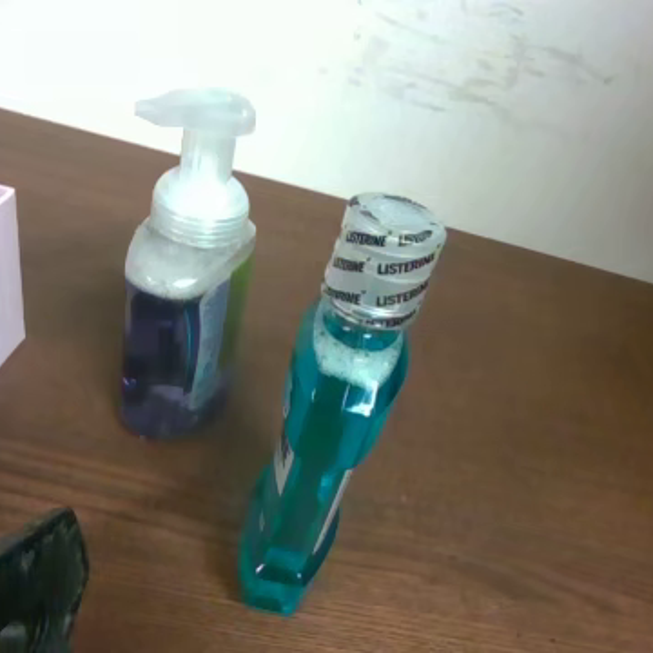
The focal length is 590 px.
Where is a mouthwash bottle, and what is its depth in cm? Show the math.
Pixel: (343, 418)
Edges: (285, 390), (385, 419)
Span in the image = sqrt((385 - 285)^2 + (419 - 390)^2) = 104 px
Physical span ≈ 3.3 cm
Depth = focal length * physical span / span in the image = 590 * 3.3 / 104 = 18.7 cm
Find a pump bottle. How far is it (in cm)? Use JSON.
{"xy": [185, 272], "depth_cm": 25.2}
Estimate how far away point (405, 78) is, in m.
0.55
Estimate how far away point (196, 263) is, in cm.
25.4
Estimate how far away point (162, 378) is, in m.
0.28
